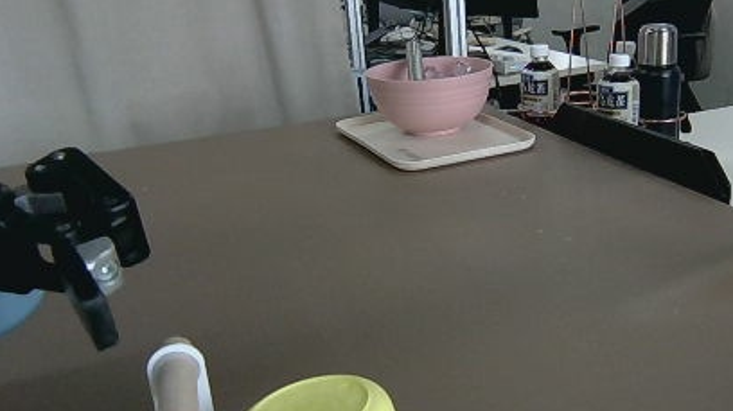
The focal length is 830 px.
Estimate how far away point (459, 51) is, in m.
1.475
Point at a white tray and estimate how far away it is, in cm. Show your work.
Location: (487, 137)
Endpoints: (358, 141), (532, 141)
Apparent span = 532 - 358 = 174 px
Actual span ~ 26.1 cm
Distance from the camera = focal length * actual span / apparent span = 830 * 26.1 / 174 = 124.5 cm
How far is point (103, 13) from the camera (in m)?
1.726
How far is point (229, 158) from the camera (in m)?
1.214
